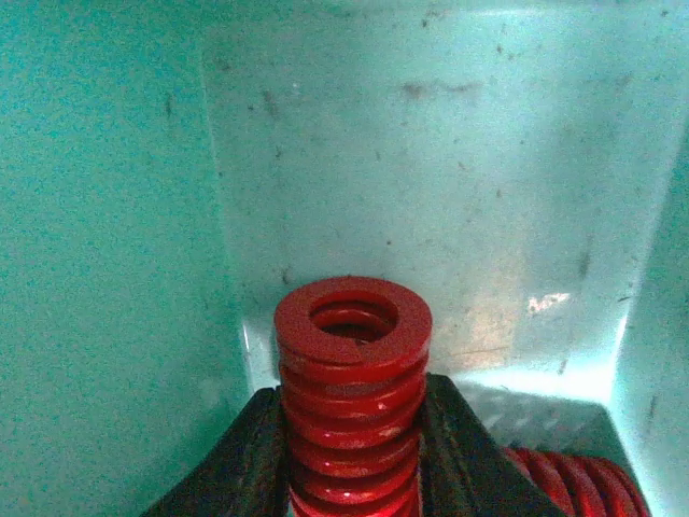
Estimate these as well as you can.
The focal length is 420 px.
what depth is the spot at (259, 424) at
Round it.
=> 7 centimetres
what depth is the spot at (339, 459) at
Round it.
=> 8 centimetres
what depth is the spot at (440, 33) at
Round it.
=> 7 centimetres
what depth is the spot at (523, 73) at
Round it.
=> 7 centimetres
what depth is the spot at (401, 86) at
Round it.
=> 8 centimetres
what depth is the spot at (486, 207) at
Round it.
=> 8 centimetres
